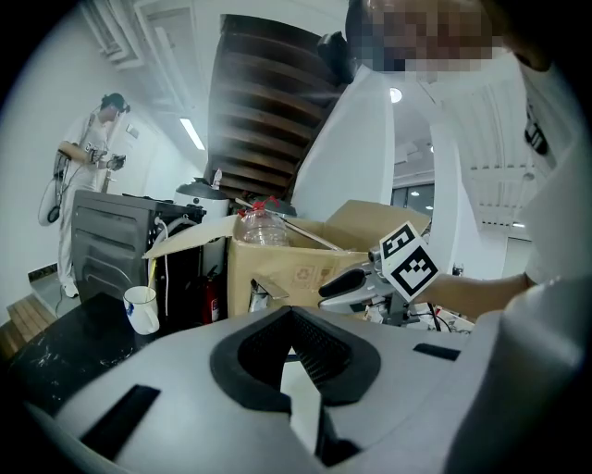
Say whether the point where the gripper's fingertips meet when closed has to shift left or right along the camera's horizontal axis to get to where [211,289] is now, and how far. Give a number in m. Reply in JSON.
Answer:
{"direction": "left", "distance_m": 0.556}

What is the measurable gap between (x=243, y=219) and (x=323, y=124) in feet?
5.12

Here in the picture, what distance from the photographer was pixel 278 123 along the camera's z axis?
4.452ft

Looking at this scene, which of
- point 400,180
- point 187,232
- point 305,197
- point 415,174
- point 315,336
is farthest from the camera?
point 400,180

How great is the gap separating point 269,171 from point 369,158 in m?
1.59

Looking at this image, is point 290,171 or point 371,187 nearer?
point 371,187

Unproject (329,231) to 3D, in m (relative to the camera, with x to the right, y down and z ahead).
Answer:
(0.221, -0.030, 0.885)

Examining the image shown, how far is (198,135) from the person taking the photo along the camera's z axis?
2.15 metres

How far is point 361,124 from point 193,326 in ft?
5.25

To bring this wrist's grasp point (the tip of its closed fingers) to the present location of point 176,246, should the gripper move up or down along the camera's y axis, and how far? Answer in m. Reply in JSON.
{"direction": "up", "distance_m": 0.028}

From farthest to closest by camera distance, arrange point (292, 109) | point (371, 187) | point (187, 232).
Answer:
1. point (292, 109)
2. point (371, 187)
3. point (187, 232)

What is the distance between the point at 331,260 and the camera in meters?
0.36

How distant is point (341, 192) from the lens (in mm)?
1105

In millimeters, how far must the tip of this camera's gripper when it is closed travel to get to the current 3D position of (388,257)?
131

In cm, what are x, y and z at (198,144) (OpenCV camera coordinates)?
(-226.6, -214.4, 252.9)

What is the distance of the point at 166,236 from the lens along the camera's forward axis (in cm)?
39.3

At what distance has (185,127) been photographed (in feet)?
5.94

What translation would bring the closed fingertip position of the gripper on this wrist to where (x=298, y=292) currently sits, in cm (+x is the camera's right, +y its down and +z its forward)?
(0.0, 9.6, 25.0)

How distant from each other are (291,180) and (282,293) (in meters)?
2.17

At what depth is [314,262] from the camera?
1.136 feet

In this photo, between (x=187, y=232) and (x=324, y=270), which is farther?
(x=187, y=232)

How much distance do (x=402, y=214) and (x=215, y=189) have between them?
1.47 m

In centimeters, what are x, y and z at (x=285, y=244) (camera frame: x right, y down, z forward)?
(-4.7, 3.9, 64.9)

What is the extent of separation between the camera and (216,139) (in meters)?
1.49

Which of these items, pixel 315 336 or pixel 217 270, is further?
pixel 217 270

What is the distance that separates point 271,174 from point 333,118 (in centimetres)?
121.8

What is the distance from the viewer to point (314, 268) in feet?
1.15
